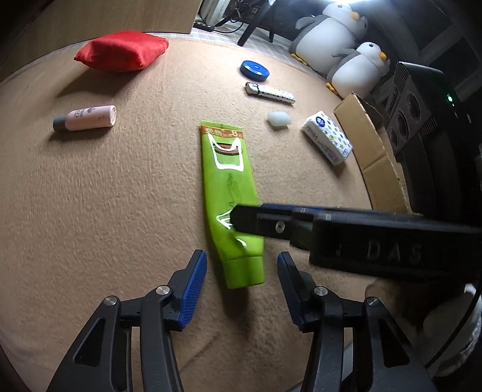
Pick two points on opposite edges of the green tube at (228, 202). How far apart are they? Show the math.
Actual size ≈ 4.3 cm
Opposite edges: (205, 206), (258, 199)
Size in pixels = √((258 - 205)² + (206 - 199)²) = 53 px
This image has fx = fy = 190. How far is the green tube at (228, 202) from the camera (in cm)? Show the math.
Depth = focal length · actual size / size in pixels = 190 · 4.3 / 53 = 15.4 cm
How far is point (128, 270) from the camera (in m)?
0.107
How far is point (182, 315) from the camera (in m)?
0.066
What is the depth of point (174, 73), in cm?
18.8
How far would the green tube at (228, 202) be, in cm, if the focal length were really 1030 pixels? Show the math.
Depth = focal length · actual size / size in pixels = 1030 · 4.3 / 53 = 83.6 cm
